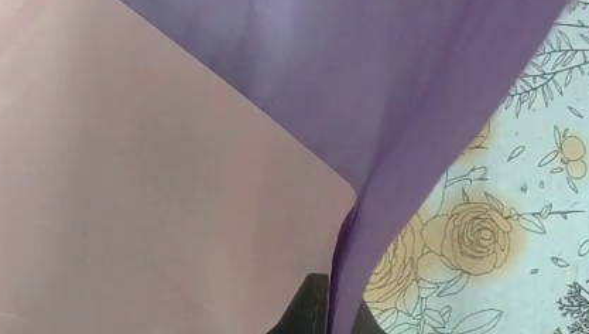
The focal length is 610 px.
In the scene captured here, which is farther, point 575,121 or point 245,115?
point 575,121

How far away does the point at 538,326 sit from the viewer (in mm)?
214

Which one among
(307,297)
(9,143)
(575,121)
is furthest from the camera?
(575,121)

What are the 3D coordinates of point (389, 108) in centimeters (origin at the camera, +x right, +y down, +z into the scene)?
(3.3, -2.0, 21.0)

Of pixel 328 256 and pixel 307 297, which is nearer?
pixel 307 297

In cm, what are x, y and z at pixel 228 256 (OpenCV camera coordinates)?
(-2.1, 2.9, 19.3)

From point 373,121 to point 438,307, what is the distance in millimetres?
69

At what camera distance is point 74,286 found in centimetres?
18.6

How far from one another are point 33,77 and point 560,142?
0.183m

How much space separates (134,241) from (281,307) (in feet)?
0.164

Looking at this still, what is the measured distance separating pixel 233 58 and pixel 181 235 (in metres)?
0.060

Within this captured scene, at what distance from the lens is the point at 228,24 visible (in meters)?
0.207

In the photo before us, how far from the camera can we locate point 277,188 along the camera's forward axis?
7.83 inches

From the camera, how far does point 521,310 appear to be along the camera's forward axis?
0.214 meters

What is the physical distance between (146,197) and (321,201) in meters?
0.055

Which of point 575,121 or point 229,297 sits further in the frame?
point 575,121

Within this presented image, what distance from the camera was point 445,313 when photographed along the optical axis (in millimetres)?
209

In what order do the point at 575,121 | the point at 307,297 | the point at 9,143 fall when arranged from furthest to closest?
the point at 575,121 → the point at 9,143 → the point at 307,297

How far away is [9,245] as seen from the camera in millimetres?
186

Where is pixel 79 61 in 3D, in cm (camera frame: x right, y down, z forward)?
(-6.6, -3.2, 19.6)

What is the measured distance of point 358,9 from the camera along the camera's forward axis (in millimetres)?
214

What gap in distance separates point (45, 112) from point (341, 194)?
9.5 cm

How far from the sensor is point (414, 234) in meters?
0.210
